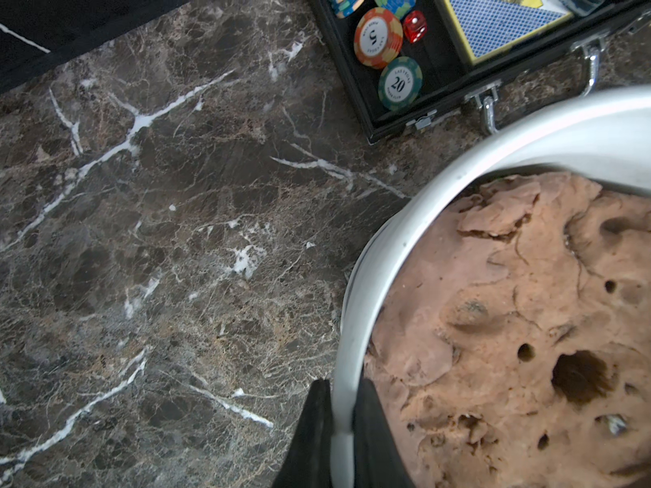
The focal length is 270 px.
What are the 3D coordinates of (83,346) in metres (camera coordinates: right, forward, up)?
(-0.227, 0.278, -0.091)

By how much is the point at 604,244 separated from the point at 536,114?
74 millimetres

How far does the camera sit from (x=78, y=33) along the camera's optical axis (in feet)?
0.93

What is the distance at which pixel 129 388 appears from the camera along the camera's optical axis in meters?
0.27

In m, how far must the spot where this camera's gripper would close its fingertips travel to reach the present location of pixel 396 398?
0.03

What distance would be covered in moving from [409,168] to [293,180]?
0.357 feet

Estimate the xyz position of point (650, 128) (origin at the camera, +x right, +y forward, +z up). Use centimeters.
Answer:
(10.4, 7.9, 3.4)

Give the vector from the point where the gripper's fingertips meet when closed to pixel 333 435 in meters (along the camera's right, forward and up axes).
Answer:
(-0.004, -0.016, -0.004)

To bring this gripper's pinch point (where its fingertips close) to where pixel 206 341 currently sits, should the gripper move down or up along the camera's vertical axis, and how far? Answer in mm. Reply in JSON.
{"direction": "down", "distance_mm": 37}

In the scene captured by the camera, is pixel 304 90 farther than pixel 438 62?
Yes

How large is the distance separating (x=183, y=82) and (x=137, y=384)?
0.892 feet

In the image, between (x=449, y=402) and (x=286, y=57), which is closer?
(x=449, y=402)

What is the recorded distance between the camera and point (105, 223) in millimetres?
278

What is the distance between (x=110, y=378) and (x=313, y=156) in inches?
10.74

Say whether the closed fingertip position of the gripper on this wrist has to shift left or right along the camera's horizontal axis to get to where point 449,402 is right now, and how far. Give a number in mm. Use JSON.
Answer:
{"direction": "right", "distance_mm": 45}

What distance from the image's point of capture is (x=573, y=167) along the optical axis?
4.20 inches

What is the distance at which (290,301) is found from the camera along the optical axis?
10.14 inches

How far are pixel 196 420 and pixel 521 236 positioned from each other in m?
0.30

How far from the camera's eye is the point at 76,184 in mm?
282

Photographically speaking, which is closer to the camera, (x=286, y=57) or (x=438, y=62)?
(x=438, y=62)

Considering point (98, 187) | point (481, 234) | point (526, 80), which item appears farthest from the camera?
point (98, 187)

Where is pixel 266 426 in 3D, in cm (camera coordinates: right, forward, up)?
(-5.2, 25.8, -15.5)

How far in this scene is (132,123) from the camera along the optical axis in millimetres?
277

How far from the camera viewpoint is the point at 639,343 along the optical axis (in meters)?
0.10

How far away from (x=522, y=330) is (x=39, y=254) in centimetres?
39.9

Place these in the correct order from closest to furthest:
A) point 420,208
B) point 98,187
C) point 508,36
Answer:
1. point 420,208
2. point 508,36
3. point 98,187

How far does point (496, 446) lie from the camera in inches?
4.29
